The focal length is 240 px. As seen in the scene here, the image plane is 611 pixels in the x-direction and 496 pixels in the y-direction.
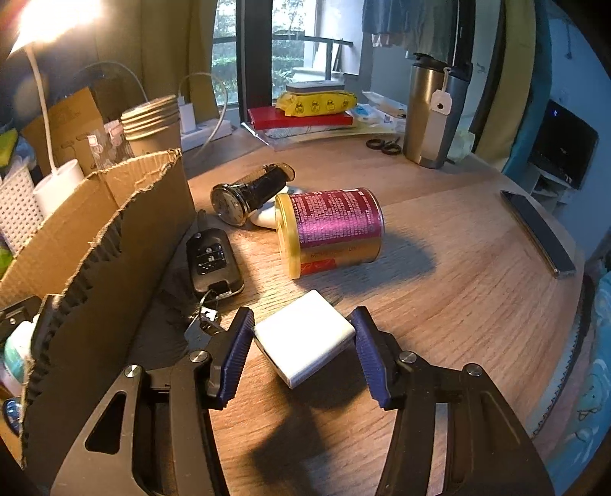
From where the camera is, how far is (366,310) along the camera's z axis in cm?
11.2

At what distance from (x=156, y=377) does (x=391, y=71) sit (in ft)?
8.473

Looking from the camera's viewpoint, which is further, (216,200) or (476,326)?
(216,200)

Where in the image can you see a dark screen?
(564, 149)

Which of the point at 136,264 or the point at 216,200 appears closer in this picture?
the point at 136,264

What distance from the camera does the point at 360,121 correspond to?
39.6 centimetres

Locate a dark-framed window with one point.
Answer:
(275, 50)

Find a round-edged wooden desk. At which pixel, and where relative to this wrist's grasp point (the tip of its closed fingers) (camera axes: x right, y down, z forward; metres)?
[438, 244], offset (0.126, -0.041, 0.064)

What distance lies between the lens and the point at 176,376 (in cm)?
6.3

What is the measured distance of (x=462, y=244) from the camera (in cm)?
19.3

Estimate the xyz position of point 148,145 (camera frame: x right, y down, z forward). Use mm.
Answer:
(-174, -118, 206)

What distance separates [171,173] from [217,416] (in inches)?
6.53

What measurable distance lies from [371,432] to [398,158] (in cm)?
35.1

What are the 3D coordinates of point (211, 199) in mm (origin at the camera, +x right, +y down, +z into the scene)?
(-81, -45, 198)

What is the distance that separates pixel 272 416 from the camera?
10.1 centimetres

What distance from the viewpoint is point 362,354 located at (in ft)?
0.308

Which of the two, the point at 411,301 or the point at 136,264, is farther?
the point at 411,301

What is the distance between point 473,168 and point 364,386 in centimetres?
41.6

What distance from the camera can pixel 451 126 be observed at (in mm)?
242

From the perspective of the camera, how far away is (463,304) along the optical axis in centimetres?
14.8

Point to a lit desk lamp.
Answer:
(41,23)
